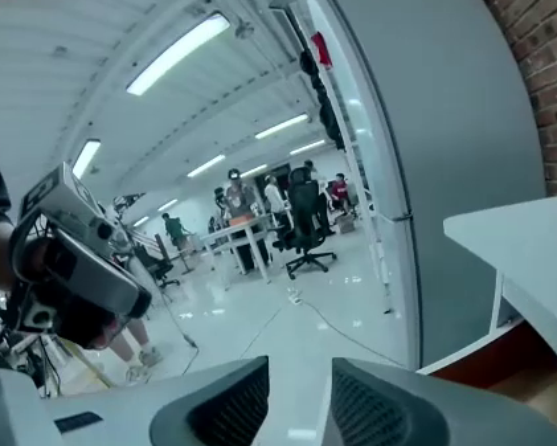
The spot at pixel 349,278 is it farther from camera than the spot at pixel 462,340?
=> Yes.
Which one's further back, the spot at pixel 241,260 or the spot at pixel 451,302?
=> The spot at pixel 241,260.
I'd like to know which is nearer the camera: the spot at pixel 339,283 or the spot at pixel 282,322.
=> The spot at pixel 282,322.
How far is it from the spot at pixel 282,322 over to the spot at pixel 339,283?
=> 0.67 metres.
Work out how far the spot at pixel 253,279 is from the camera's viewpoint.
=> 2.62 metres.
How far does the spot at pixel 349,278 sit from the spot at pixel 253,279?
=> 1.35 metres.
